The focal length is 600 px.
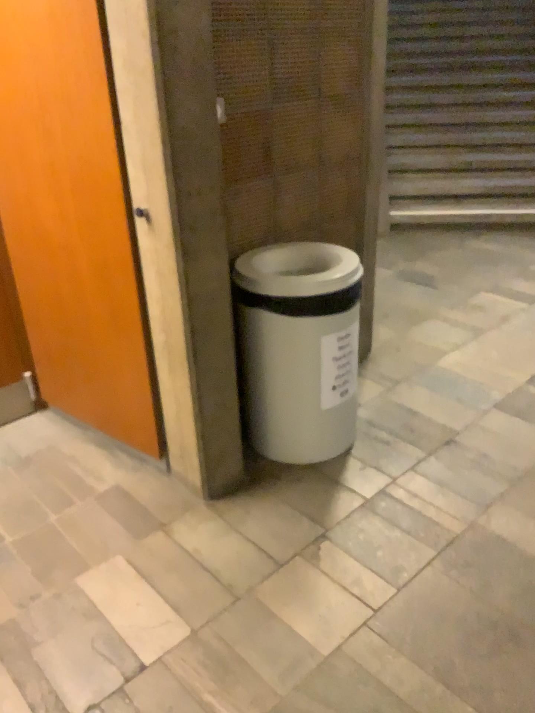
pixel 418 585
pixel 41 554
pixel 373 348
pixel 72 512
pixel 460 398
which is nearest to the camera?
pixel 418 585

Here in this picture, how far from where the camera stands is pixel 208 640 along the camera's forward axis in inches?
63.0

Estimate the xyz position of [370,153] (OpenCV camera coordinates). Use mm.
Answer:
(446, -837, 2570)

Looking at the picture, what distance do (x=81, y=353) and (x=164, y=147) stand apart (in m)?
1.01

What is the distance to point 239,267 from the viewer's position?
221 cm

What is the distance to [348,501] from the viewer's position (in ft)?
6.79

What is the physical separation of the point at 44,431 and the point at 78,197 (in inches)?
42.2

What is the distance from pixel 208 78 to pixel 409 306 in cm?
223

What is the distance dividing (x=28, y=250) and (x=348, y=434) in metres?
1.42

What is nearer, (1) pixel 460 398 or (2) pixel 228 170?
(2) pixel 228 170

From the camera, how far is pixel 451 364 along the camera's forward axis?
290 centimetres

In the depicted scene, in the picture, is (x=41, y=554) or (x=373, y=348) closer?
(x=41, y=554)

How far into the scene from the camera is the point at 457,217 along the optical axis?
4953 millimetres

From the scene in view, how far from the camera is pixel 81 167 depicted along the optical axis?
1.87 metres

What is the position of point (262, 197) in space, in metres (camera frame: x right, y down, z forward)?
(-0.02, -0.58, 2.29)

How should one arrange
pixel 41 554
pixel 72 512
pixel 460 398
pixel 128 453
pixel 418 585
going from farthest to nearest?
pixel 460 398 → pixel 128 453 → pixel 72 512 → pixel 41 554 → pixel 418 585

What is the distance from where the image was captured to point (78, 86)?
1734 millimetres

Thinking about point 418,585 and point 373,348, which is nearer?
point 418,585

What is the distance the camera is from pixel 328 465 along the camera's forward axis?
7.42 feet

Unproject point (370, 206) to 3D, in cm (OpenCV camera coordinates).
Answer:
(47, -64, 271)

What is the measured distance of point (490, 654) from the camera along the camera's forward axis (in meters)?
1.53

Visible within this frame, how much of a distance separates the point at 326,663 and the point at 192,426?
80 cm

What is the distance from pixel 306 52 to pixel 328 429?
1.38 m
